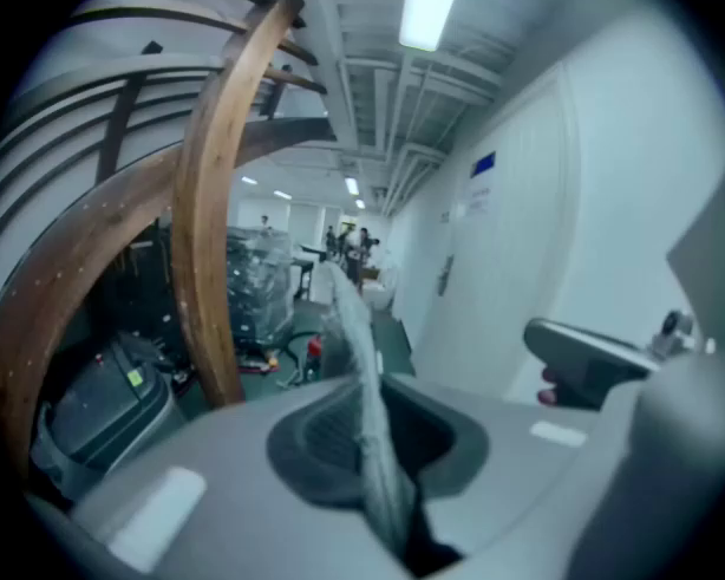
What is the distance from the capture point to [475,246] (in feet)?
3.110

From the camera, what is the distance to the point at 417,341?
1.667 metres

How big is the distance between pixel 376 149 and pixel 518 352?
263.6 centimetres

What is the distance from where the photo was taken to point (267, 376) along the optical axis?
1.226m

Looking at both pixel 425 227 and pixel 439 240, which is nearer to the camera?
pixel 439 240

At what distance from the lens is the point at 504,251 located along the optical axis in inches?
27.05

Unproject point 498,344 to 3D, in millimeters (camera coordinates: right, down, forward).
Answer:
(592, 240, 641)

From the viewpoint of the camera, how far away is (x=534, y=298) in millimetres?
496

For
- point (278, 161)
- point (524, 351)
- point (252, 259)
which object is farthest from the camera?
point (278, 161)

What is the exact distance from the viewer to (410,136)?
4.879ft

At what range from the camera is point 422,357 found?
1.464m

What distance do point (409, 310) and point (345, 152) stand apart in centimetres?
240.8

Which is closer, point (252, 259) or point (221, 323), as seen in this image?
point (221, 323)

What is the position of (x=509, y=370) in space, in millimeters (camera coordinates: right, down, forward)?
(581, 323, 548)

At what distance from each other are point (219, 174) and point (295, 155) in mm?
3356

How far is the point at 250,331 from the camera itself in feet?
3.809

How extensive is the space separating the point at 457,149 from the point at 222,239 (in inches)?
77.20
